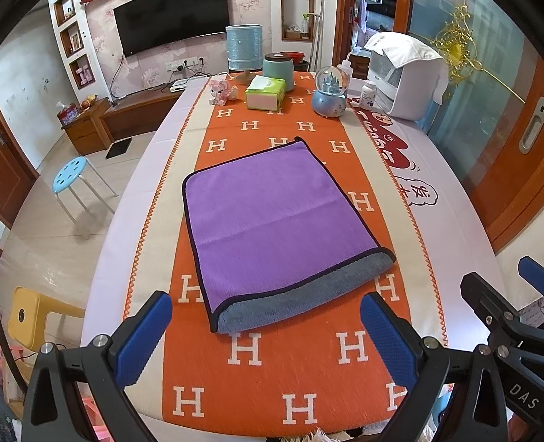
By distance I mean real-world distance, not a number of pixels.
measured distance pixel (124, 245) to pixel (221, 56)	84.1 inches
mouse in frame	no
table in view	yes
